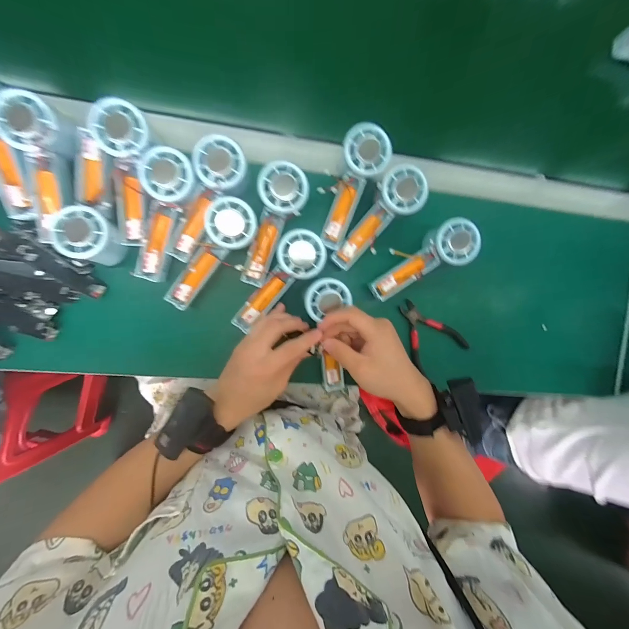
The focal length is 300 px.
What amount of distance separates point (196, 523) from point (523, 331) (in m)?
0.59

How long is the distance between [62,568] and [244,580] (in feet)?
0.67

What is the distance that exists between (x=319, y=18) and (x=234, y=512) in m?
1.11

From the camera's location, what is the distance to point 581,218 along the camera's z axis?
1.711ft

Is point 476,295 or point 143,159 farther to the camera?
point 476,295

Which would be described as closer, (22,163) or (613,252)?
(22,163)

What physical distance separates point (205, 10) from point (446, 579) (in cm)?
121.8

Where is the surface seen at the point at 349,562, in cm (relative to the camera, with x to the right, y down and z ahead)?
(2.8, 19.7, 23.6)

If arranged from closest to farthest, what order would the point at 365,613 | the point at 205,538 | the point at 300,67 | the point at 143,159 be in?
the point at 365,613, the point at 205,538, the point at 143,159, the point at 300,67

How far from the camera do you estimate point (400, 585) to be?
0.737 feet

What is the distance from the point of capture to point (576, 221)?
1.719 feet

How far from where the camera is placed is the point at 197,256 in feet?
1.20

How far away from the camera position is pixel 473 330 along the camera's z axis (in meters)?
0.61

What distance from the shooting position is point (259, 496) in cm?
28.1

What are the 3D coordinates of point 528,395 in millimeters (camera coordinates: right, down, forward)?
(393, 148, 547)

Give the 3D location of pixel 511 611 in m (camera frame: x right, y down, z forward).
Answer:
(0.142, 0.213, 0.214)

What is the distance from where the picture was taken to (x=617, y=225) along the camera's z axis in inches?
19.89

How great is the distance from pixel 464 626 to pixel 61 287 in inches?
20.15

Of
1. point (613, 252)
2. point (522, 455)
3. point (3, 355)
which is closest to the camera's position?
point (3, 355)

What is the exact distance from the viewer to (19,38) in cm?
65.6

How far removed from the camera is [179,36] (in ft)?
2.65

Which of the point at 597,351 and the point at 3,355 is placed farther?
the point at 597,351

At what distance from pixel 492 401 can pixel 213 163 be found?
0.64m
